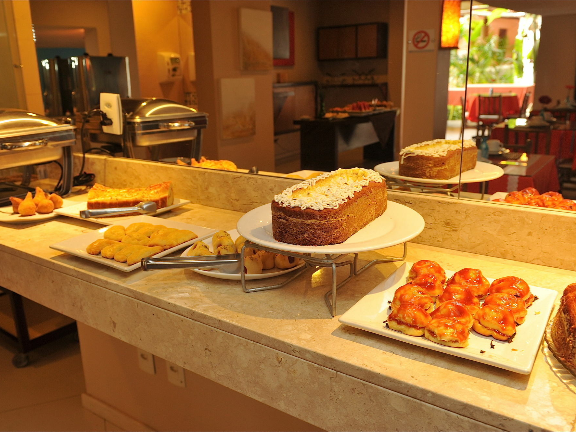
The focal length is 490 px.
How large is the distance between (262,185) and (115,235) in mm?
462

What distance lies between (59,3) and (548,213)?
1.96m

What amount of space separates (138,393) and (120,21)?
1334 mm

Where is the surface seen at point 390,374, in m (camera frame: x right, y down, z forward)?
(0.15, 0.23, 0.72)

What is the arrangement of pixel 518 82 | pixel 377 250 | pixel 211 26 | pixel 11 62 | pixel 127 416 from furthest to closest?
pixel 11 62
pixel 127 416
pixel 211 26
pixel 377 250
pixel 518 82

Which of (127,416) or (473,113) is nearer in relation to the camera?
(473,113)

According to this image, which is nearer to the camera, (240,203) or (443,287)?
(443,287)

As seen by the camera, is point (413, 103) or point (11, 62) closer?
point (413, 103)

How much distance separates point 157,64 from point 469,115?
41.3 inches

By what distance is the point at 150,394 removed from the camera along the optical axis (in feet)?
5.71

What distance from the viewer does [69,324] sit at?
7.76 feet

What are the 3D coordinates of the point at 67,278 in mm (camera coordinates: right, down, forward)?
(-541, 153, 1204)

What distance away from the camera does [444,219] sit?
1.20m

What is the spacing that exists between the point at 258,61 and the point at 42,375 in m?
1.76

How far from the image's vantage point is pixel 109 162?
1959 millimetres

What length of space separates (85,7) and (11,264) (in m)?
1.05

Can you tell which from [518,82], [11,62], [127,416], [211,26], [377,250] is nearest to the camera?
[518,82]

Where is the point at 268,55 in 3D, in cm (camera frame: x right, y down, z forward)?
(-5, -45, 136)

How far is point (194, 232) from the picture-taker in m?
1.32

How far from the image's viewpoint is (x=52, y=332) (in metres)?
2.31

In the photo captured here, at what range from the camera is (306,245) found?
94 cm

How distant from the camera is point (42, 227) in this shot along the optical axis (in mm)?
1528

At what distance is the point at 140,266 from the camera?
1129mm
